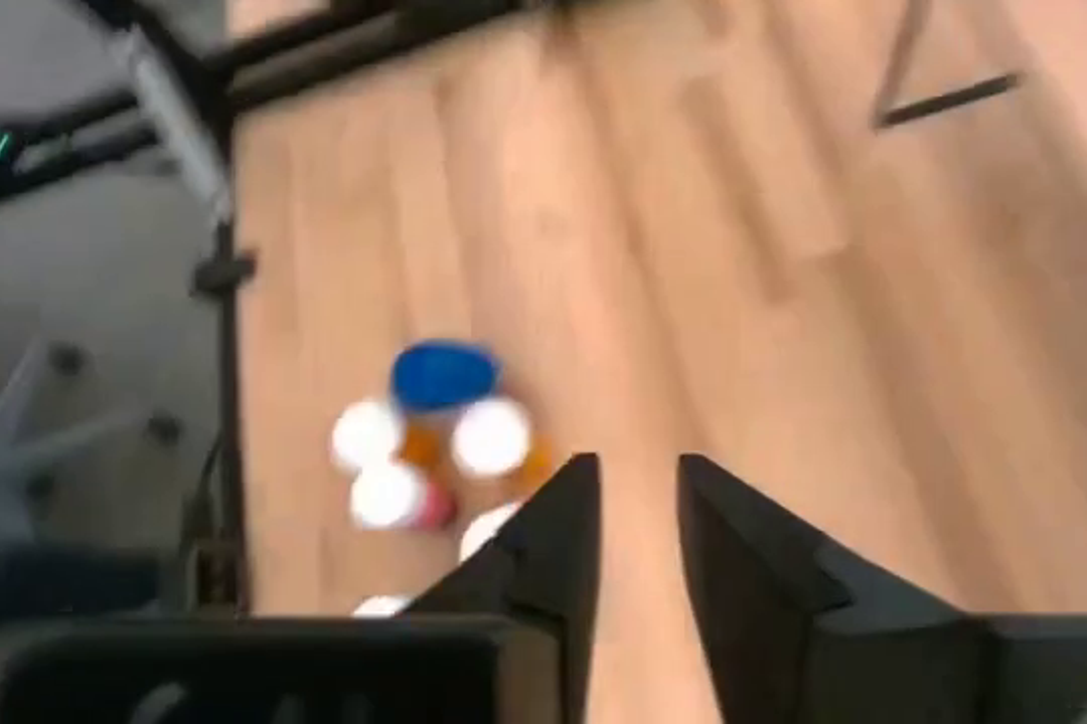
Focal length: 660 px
Prompt: Teleop here, how wide is the white cap at (492, 431) so I can set the jaws in cm? Just the number.
Response: 4.8

Prompt: Planning a pinch grasp: is the blue cap at (441, 371) narrower than the 9 centimeters finger gap?
Response: Yes.

Prompt: Sanity check: how long is the blue cap at (441, 371) really in cm? Just the number.
Response: 6.3

Prompt: How far off is the white cap at (492, 431) from the blue cap at (441, 371) in cm? Just the number.
Response: 4.6

